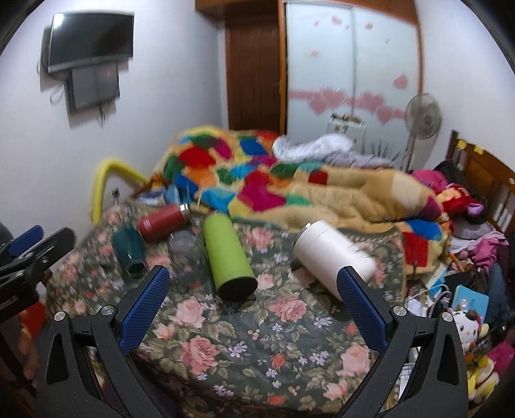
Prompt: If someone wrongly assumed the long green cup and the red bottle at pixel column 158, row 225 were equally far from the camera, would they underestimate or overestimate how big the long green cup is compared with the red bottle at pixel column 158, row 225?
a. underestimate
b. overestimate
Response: b

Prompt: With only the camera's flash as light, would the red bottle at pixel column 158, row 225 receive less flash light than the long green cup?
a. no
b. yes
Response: b

